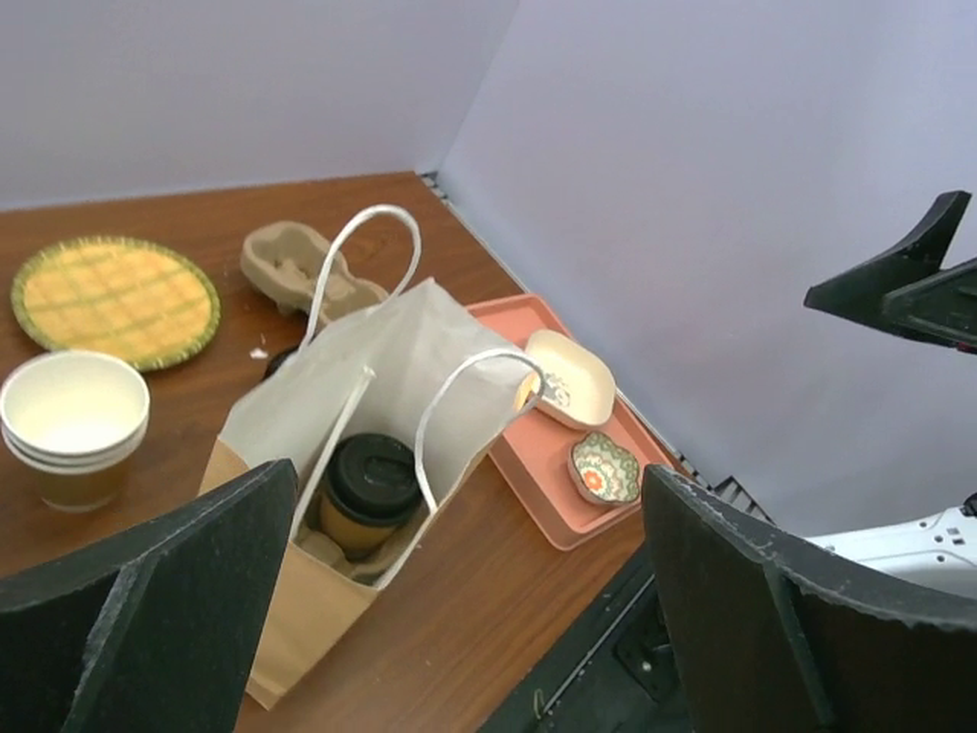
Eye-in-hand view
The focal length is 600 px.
### Is the lid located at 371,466 narrow enough for a parallel gripper with a 5 inches stroke?
1: Yes
2: No
1

### the move from the lid located at 371,466 to the kraft paper bag located at 412,370 in camera left/right, up/down, forward/back?
1: right 1 inch; down 3 inches; back 0 inches
2: right 1 inch; up 3 inches; back 0 inches
3: left 1 inch; up 3 inches; back 0 inches
4: left 1 inch; down 3 inches; back 0 inches
2

